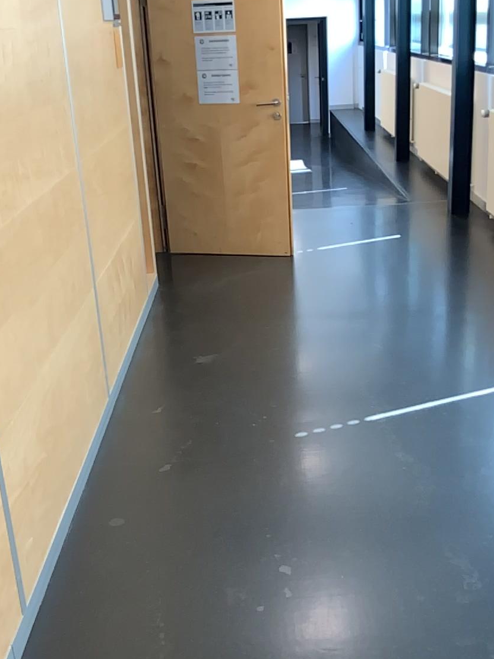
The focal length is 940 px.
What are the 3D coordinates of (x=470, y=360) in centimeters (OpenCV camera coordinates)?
(107, 15, 447)

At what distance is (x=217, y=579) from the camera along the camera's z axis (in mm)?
2793

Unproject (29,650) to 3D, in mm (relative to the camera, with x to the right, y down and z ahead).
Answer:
(-580, 856, 2481)

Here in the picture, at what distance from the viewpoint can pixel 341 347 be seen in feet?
15.6

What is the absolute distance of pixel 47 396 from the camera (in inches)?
118

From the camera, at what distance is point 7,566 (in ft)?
7.87

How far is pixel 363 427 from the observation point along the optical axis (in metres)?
3.79

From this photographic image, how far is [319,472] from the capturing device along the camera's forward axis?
343 cm

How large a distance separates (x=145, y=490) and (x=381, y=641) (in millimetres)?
1197

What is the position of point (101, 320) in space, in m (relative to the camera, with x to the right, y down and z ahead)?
(-0.61, -0.03, 4.01)

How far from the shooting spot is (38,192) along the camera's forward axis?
3.03 metres

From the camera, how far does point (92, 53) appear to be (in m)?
4.20

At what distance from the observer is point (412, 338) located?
4.81 metres
